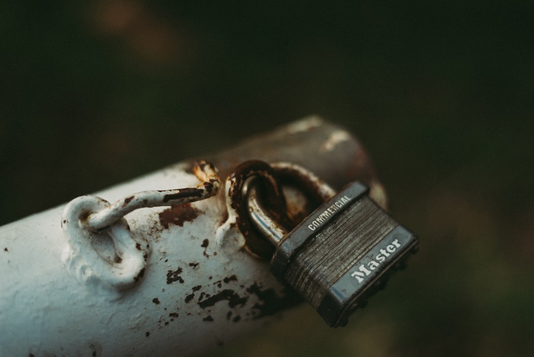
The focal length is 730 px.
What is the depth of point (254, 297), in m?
0.298
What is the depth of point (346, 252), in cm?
27.9
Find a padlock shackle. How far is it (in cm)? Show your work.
Location: (285, 177)
Edge pixels: (251, 222), (314, 175)
Span in the image = sqrt((314 - 251)**2 + (222 - 175)**2) = 79 px
Real span ~ 3.3 cm
Depth = focal length * real span / span in the image = 730 * 3.3 / 79 = 30.5 cm
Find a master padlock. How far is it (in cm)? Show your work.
Location: (336, 248)
Edge pixels: (252, 223), (403, 266)
Span in the image = sqrt((403 - 252)**2 + (266 - 223)**2) = 157 px
Real span ~ 6.0 cm
Depth = focal length * real span / span in the image = 730 * 6.0 / 157 = 27.9 cm
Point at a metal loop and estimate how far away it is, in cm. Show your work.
Location: (114, 234)
Edge pixels: (67, 264), (216, 172)
Span in the image = sqrt((216 - 67)**2 + (264 - 172)**2) = 175 px
Real span ~ 6.5 cm
Depth = focal length * real span / span in the image = 730 * 6.5 / 175 = 27.1 cm
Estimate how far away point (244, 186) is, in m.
0.293
